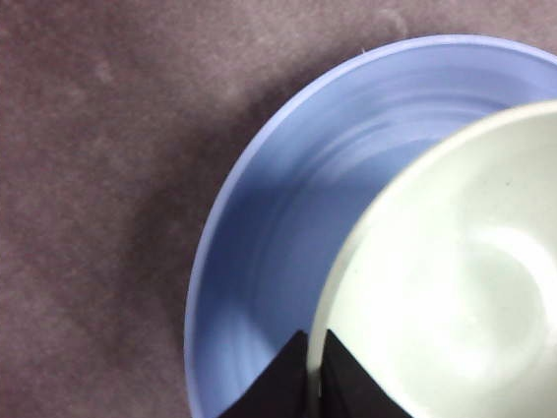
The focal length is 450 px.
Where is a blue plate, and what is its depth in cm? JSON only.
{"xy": [293, 196], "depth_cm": 15.6}
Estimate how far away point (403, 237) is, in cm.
14.9
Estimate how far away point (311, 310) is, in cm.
16.0
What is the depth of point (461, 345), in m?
0.17
